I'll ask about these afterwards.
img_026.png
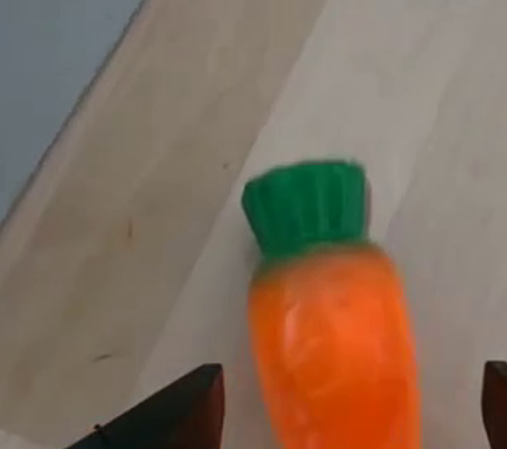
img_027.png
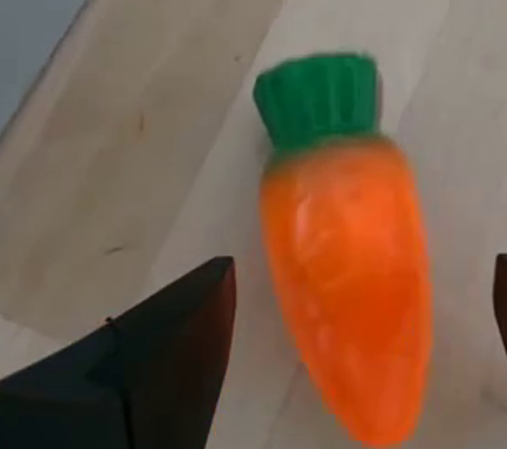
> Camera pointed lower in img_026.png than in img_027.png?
no
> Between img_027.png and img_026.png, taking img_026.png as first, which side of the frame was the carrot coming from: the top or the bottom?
the bottom
